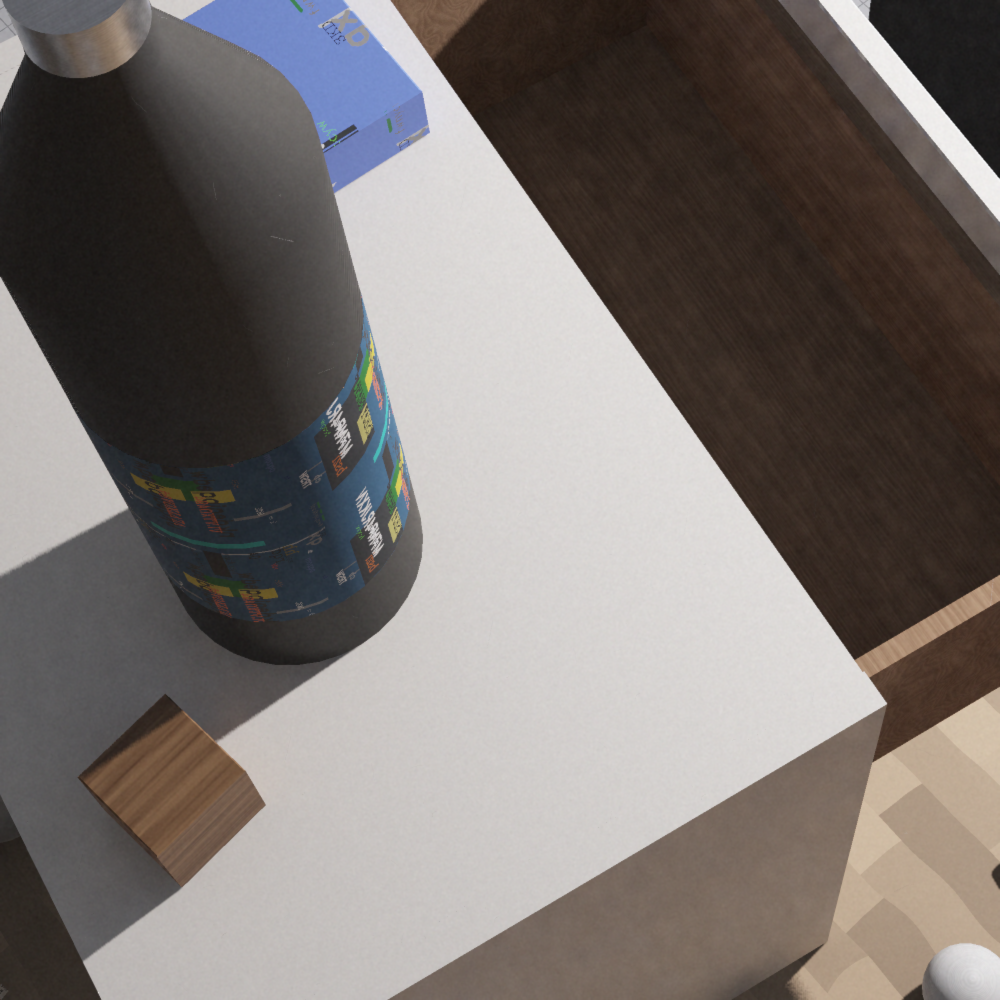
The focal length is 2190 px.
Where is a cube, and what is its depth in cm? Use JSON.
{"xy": [173, 789], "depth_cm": 68.6}
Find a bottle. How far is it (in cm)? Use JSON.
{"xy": [207, 322], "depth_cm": 53.3}
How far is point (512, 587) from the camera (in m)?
0.746
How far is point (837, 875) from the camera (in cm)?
90.6
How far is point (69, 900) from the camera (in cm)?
71.2
